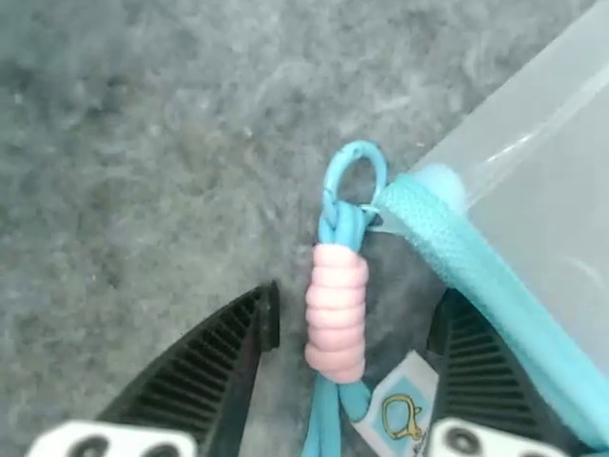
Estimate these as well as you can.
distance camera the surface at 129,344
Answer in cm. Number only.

12.2

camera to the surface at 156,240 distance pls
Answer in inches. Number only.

4.6

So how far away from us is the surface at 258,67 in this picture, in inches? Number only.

4.4

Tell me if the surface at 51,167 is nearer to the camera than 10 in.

yes

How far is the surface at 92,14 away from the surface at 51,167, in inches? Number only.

1.6

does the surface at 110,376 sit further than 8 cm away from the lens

yes

